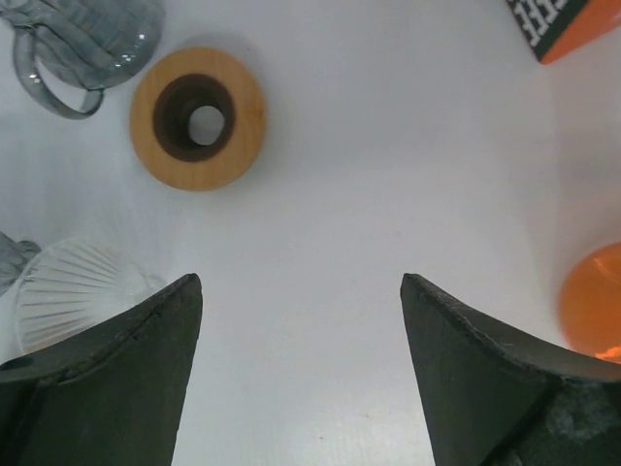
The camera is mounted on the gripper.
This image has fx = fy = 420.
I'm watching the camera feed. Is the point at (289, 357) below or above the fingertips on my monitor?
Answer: below
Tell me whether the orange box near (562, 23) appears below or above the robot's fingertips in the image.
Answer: above
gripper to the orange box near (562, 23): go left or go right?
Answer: right
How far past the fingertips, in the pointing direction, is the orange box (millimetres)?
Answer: 141
